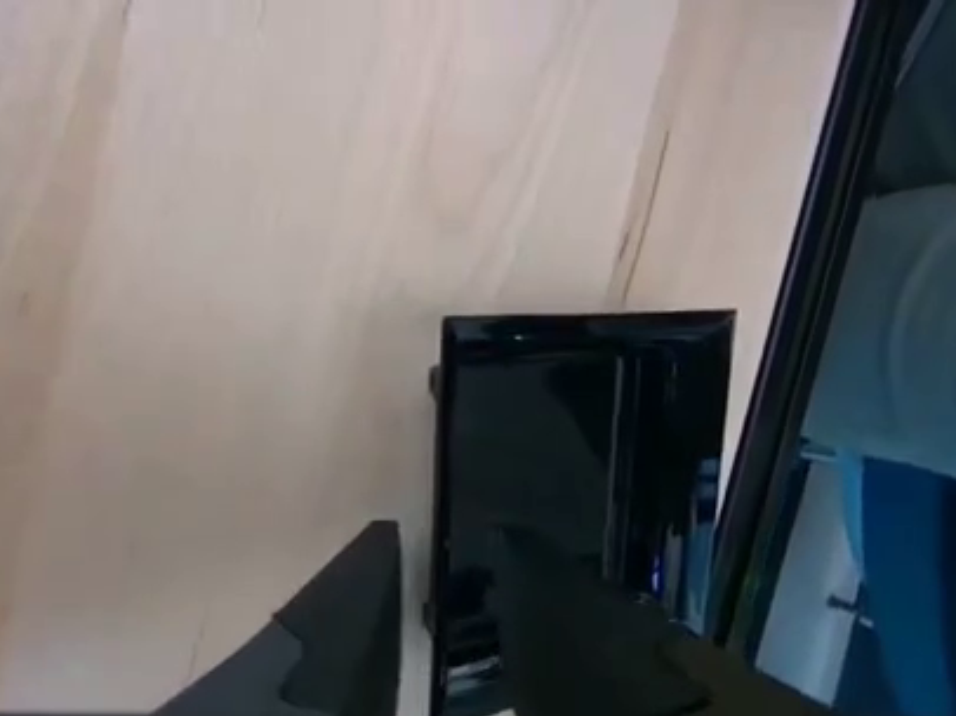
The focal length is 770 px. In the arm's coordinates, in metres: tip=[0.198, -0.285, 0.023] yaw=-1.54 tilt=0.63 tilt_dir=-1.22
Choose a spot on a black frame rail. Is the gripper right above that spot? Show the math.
Black frame rail: pixel (811, 307)
Where the gripper would land: (453, 560)
Offset right in the image: about 0.105 m
Offset up in the image: about 0.037 m
Image right, in the arm's axes = (cos(yaw), sin(yaw)) = (cos(-1.54), sin(-1.54)) = (0.031, -1.000)
Image up, in the arm's axes = (-sin(yaw), cos(yaw)) = (1.000, 0.031)
Move = offset right * image right + offset up * image up = 0.105 * (0.031, -1.000) + 0.037 * (1.000, 0.031) = (0.040, -0.104) m
Target = tip + move = (0.198, -0.285) + (0.040, -0.104) = (0.238, -0.389) m
Distance to move = sqrt(0.040^2 + (-0.104)^2) = 0.111 m
Lined up (within 0.02 m)? 0.111 >= 0.02, so no
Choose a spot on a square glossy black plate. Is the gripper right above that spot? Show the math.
Square glossy black plate: pixel (578, 448)
Where the gripper would land: (453, 560)
Offset right in the image: about 0.019 m
Offset up in the image: about 0.015 m
Image right, in the arm's axes = (cos(yaw), sin(yaw)) = (cos(-1.54), sin(-1.54)) = (0.031, -1.000)
Image up, in the arm's axes = (-sin(yaw), cos(yaw)) = (1.000, 0.031)
Move = offset right * image right + offset up * image up = 0.019 * (0.031, -1.000) + 0.015 * (1.000, 0.031) = (0.016, -0.019) m
Target = tip + move = (0.198, -0.285) + (0.016, -0.019) = (0.214, -0.304) m
Distance to move = sqrt(0.016^2 + (-0.019)^2) = 0.025 m
Lined up (within 0.02 m)? 0.025 >= 0.02, so no
